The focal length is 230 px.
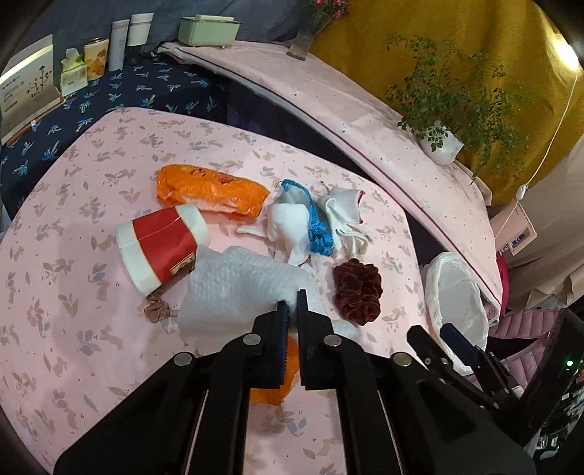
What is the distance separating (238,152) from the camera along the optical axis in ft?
1.090

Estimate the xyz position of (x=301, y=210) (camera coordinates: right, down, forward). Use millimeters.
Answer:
(10, -30, 252)

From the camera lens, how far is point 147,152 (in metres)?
0.273

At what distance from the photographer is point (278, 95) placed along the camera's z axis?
450 mm

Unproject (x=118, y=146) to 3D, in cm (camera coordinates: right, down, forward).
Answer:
(-28.2, -14.6, 25.9)

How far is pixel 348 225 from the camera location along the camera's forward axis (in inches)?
12.87

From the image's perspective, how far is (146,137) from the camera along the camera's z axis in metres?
0.289

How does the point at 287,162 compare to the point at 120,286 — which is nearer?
the point at 120,286

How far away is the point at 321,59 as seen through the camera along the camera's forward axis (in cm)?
89.5

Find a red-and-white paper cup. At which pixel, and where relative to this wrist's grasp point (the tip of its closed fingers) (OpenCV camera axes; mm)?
(161, 245), offset (-116, -28, 43)

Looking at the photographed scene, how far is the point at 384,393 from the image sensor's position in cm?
6.0

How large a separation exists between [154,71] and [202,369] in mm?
804

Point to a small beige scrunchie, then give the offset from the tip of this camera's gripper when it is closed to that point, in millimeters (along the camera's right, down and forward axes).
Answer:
(157,311), offset (-126, 34, 44)

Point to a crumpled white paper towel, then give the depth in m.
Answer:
[241,292], 0.118 m

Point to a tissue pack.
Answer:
(73, 73)

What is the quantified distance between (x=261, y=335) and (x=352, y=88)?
98.9 cm

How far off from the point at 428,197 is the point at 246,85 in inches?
20.73

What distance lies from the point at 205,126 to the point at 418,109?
0.602m

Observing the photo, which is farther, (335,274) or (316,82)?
(316,82)

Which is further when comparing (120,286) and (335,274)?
(335,274)

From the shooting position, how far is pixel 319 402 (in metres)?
0.186
